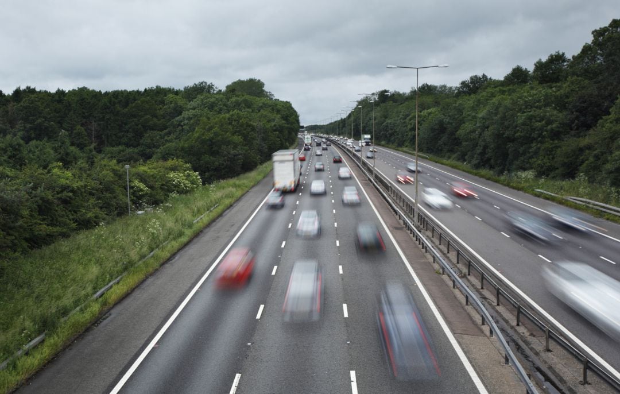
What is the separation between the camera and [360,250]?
28.4 meters

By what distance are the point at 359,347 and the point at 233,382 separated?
4.25 m

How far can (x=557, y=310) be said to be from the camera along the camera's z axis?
59.5 ft

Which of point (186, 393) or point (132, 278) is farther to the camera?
point (132, 278)

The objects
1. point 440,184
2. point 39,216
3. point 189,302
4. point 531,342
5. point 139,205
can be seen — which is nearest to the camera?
point 531,342

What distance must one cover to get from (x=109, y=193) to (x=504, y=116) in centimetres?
5238

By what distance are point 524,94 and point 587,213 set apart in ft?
104

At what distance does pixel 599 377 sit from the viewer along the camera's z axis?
38.6 feet

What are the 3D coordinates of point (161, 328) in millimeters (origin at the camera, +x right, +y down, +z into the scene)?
(-5457, 4824, 17453)

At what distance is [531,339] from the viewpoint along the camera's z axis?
1529 cm

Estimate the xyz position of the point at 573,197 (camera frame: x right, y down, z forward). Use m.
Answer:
(23.90, 0.03, 43.09)

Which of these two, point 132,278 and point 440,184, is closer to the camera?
point 132,278

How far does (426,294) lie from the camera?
20312 millimetres

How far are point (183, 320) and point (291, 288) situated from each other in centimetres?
492

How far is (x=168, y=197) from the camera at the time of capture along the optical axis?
51.7 metres

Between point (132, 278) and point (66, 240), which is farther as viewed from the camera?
point (66, 240)

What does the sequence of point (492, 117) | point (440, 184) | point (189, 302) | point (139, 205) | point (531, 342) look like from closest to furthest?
point (531, 342)
point (189, 302)
point (139, 205)
point (440, 184)
point (492, 117)

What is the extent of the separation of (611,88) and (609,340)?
5397 cm

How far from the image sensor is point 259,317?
18.2 meters

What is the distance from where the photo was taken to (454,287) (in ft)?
69.6

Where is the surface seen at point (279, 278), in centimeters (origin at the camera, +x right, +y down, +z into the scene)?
(-147, 399, 2317)

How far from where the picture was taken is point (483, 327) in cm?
1670

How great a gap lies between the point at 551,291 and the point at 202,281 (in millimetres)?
15779
